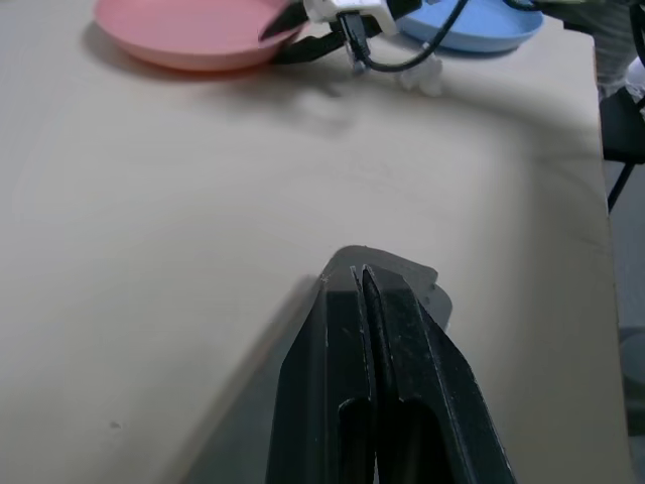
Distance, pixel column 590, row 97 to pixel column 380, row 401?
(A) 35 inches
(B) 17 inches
(B) 17 inches
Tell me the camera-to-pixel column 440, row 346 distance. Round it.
3 inches
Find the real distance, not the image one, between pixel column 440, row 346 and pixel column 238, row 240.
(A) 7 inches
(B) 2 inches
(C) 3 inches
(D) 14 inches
(A) 7 inches
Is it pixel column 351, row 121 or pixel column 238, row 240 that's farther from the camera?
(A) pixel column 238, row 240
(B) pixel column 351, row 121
(B) pixel column 351, row 121
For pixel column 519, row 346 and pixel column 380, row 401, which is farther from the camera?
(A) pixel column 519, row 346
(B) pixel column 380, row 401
(A) pixel column 519, row 346
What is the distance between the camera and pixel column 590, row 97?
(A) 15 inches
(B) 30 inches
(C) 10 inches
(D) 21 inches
(A) 15 inches
